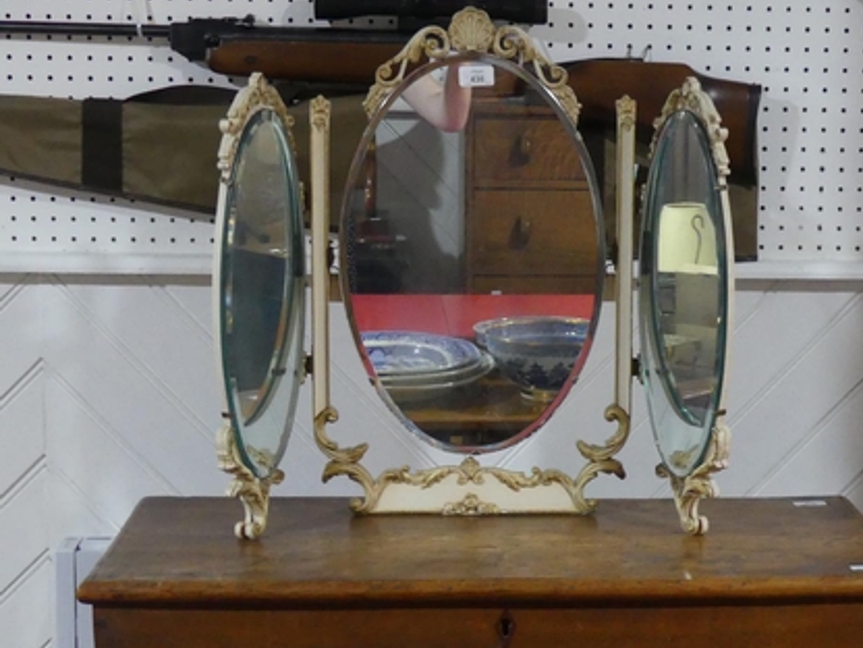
the triple dressing mirror seen at 471,279 width across - 0.57 meters.
the cream painted mirror frame seen at 471,474 to the triple dressing mirror seen at 471,279 dist - 0.22 meters.
object length the mirror base stand seen at 471,480 - 0.34 meters.
